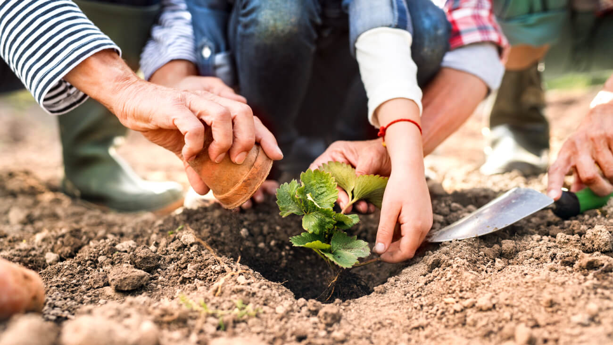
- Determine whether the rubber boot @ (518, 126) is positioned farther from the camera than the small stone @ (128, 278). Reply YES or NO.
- YES
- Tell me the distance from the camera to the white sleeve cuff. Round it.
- 0.64 m
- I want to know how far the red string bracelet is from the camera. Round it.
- 0.62 m
